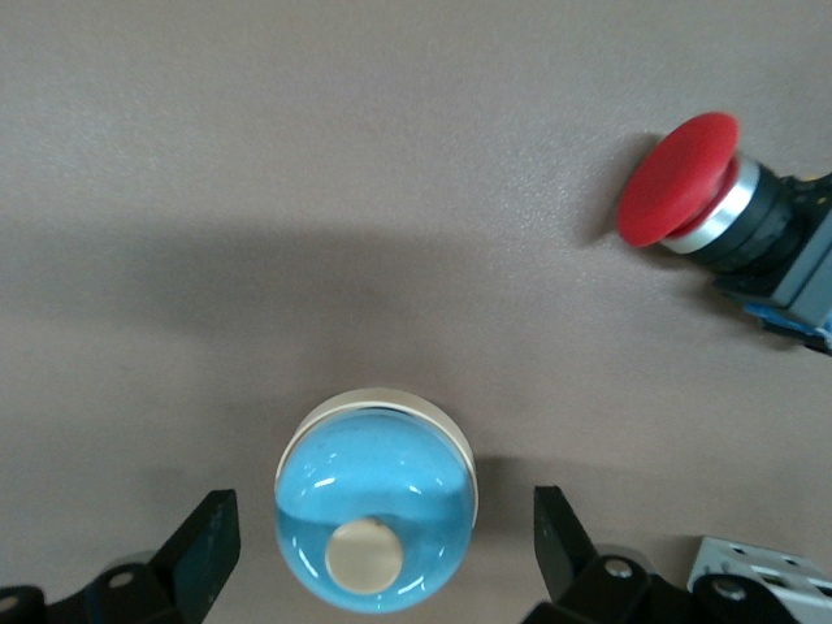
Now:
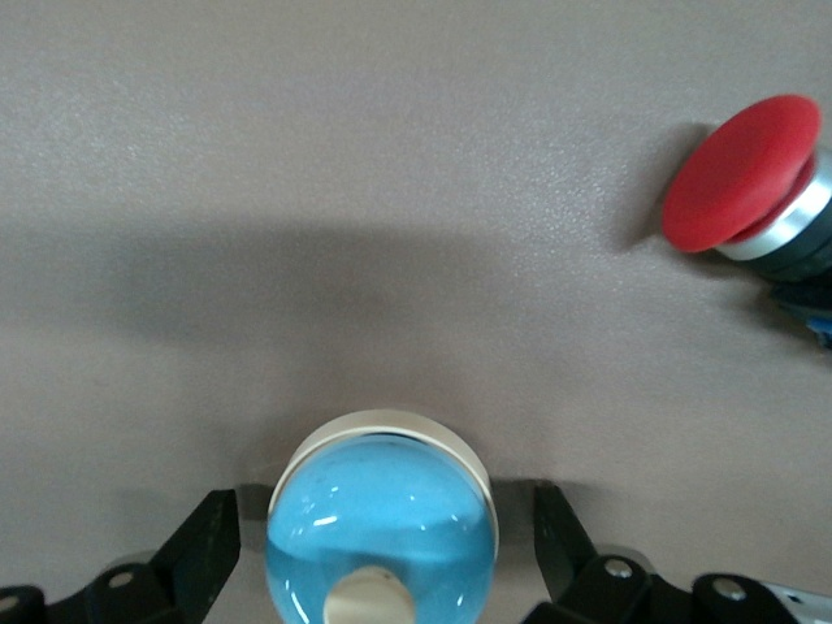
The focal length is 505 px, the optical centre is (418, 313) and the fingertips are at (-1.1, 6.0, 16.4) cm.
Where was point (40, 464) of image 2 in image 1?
[73, 440]
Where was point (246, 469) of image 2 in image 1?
[256, 443]
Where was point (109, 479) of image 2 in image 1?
[134, 453]
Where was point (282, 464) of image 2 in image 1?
[288, 436]
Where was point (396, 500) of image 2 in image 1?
[387, 464]
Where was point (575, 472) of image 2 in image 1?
[546, 442]
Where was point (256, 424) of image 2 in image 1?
[264, 402]
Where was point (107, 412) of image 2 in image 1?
[131, 394]
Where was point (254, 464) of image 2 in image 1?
[263, 438]
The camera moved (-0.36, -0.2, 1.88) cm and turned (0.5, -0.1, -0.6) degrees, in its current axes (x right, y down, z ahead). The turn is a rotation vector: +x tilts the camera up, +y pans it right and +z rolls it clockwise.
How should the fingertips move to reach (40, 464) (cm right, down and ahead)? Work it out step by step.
Same point in image 1: (73, 440)
Lens distortion: small
With the camera's turn undone = (73, 440) rotated by (-0.5, 0.1, 0.6) degrees = (72, 441)
Parallax in x = 72 - 40 = 32 px
Pixels from centre = 72 - 418 = -346 px
Depth = (focal length · move right - pixels from centre · move ahead) / parallax = (505 · (-0.36) - (-346) · 1.88) / 32 = (-181.8 - (-650.48)) / 32 = 468.68 / 32 = 14.6 cm
Right of the camera ≈ -11.1 cm
Down from the camera ≈ 4.4 cm
Offset = (right, down, depth) - fingertips = (-11.1, 4.4, 14.6) - (-1.1, 6.0, 16.4) = (-10.0, -1.6, -1.8) cm
Between the fingers? no
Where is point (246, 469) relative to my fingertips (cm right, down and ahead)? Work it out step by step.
Same point in image 1: (256, 443)
Lens distortion: small
With the camera's turn undone = (256, 443) rotated by (-0.5, 0.1, 0.6) degrees = (255, 446)
Parallax in y = 446 - 469 = -23 px
Pixels from centre = 446 - 313 = 133 px
Depth = (focal length · move down - pixels from centre · move ahead) / parallax = (505 · (-0.2) - 133 · 1.88) / (-23) = (-101 - 250.04) / (-23) = -351.04 / (-23) = 15.3 cm
Right of the camera = (x - centre x) · depth / focal length = (246 - 418) · 15.3 / 505 = -5.2 cm
Down from the camera = (y - centre y) · depth / focal length = (469 - 313) · 15.3 / 505 = 4.7 cm
Offset = (right, down, depth) - fingertips = (-5.2, 4.7, 15.3) - (-1.1, 6.0, 16.4) = (-4.1, -1.3, -1.1) cm
Between the fingers? maybe
